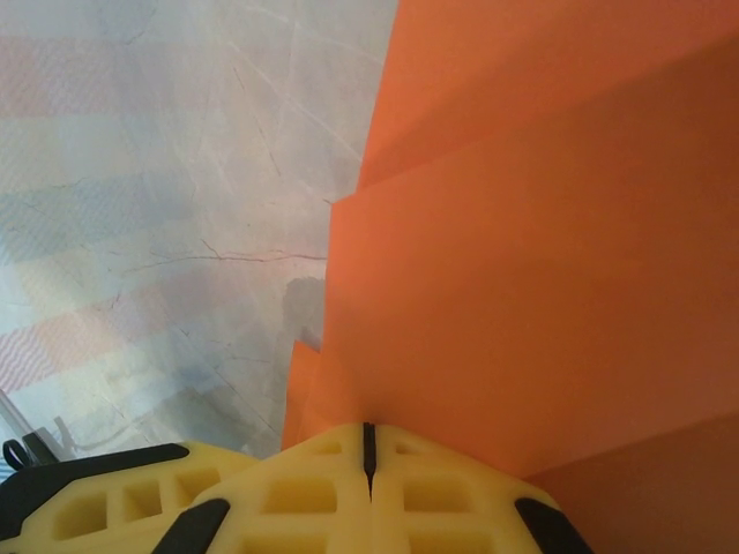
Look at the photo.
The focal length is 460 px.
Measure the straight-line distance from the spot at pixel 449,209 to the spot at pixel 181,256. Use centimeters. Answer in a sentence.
The spot at pixel 449,209 and the spot at pixel 181,256 are 8.6 cm apart.
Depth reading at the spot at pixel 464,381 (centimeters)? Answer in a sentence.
The spot at pixel 464,381 has a depth from the camera of 7.3 cm.
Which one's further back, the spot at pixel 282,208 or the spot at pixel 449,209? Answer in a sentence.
Of the spot at pixel 282,208 and the spot at pixel 449,209, the one sitting further away is the spot at pixel 282,208.
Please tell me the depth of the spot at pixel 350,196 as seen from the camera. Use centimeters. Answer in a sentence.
As far as I can tell, the spot at pixel 350,196 is 7.8 cm from the camera.
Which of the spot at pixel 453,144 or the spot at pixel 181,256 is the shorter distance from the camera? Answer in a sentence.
Of the spot at pixel 453,144 and the spot at pixel 181,256, the shallower in depth is the spot at pixel 453,144.
